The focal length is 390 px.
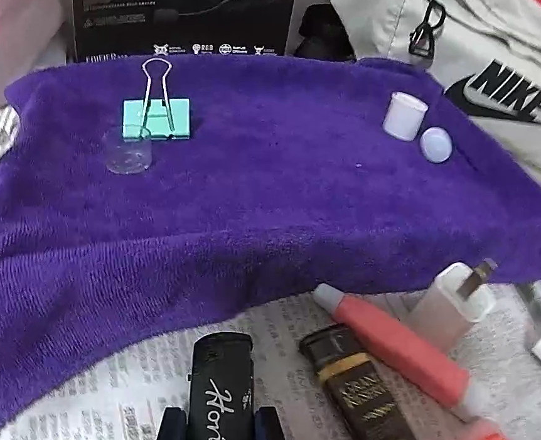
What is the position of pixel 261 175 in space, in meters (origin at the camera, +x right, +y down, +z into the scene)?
(-0.005, -0.025, 0.218)

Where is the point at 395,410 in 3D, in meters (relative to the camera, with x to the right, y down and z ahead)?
(0.047, 0.064, 0.120)

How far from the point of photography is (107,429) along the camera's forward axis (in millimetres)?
105

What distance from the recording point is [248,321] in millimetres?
149

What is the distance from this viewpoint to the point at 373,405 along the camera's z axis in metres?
0.120

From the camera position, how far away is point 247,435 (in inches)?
4.03

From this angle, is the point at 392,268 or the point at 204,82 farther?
the point at 204,82

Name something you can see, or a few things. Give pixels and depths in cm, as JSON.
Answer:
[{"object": "small pale ball", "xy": [437, 145], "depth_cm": 27.4}, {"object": "green binder clip", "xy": [157, 118], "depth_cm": 23.1}, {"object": "pink tube", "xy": [396, 352], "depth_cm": 13.9}, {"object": "white charger plug", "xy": [453, 301], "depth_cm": 14.1}, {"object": "dark lighter", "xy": [369, 420], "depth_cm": 11.6}, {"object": "black lighter", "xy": [219, 420], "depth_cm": 10.4}]

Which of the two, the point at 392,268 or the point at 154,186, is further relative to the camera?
the point at 154,186

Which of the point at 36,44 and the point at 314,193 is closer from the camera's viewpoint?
the point at 314,193

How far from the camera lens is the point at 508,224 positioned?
181 millimetres

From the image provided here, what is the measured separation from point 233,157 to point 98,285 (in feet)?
0.432

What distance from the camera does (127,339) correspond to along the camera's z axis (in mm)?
127

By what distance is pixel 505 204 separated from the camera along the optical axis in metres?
0.259

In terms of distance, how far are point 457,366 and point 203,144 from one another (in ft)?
0.607

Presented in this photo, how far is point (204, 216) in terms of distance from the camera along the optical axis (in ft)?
0.603

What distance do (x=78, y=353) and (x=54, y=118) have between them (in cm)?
15.3

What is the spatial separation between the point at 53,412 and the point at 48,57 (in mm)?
315
